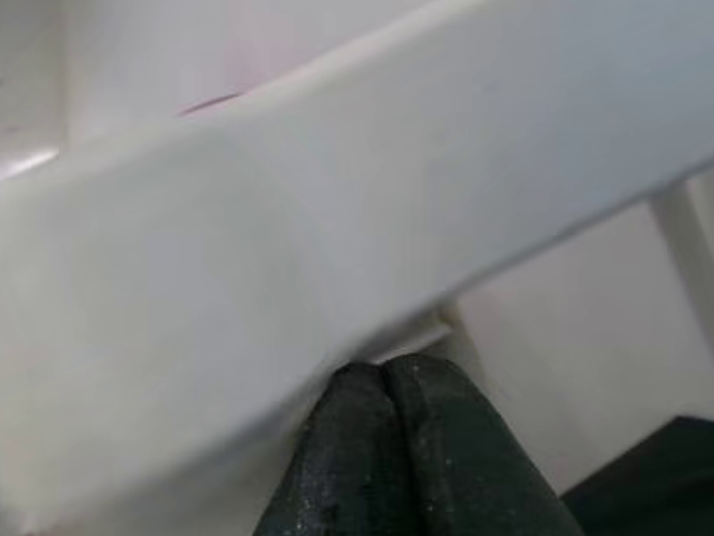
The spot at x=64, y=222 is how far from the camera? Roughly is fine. About 0.08 m from the camera.
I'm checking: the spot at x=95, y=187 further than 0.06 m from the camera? yes
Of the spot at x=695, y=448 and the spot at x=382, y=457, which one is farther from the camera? The spot at x=695, y=448 lies farther out.
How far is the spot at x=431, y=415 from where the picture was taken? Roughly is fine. 0.07 m.
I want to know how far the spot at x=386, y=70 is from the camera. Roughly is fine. Around 0.10 m.
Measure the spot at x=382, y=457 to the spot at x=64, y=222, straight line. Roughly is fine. Straight line: 0.04 m.
